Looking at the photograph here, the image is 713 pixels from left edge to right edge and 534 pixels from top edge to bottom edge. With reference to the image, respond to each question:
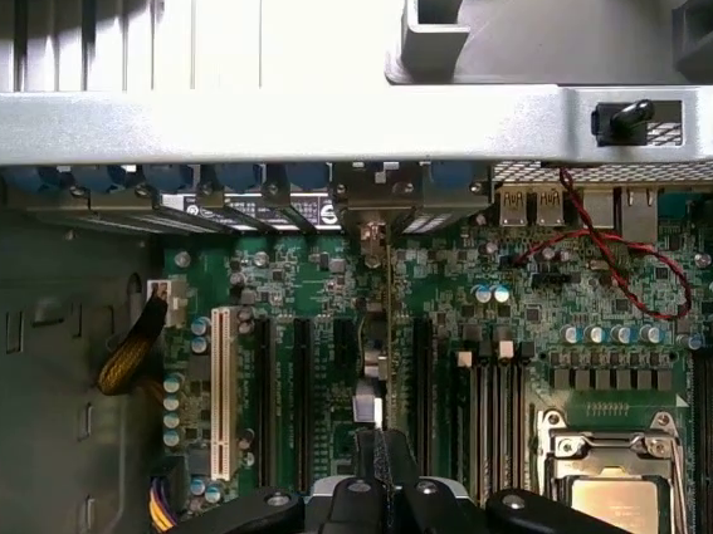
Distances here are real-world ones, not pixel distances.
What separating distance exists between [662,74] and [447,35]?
0.428 ft

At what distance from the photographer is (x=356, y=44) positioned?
28.0 cm

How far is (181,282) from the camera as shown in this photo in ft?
0.830

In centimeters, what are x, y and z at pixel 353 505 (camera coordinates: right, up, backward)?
(-0.1, -4.7, -9.8)

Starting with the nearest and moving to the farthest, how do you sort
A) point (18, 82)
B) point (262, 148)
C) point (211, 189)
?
point (262, 148)
point (211, 189)
point (18, 82)

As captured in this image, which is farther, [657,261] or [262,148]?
[657,261]

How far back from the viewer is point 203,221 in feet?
0.680

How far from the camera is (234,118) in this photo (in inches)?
4.23

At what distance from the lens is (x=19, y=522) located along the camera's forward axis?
0.525ft

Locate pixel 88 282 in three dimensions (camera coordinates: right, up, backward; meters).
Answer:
(-0.111, -0.006, -0.202)

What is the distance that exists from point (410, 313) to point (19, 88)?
26.1cm

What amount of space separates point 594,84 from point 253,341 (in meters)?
0.234

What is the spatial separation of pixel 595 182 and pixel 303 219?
0.432 feet

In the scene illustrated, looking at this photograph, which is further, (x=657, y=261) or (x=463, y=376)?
(x=657, y=261)

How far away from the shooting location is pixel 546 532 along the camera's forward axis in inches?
3.60

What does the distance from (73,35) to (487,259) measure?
0.268m

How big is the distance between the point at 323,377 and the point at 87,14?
250mm

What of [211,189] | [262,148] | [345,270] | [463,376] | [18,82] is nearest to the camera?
[262,148]

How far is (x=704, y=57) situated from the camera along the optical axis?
10.30 inches

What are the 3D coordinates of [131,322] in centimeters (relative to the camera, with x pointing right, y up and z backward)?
(-11.1, -2.7, -24.1)

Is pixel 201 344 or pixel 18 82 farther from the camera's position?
pixel 18 82

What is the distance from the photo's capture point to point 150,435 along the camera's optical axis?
0.257 meters

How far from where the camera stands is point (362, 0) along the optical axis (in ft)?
0.919
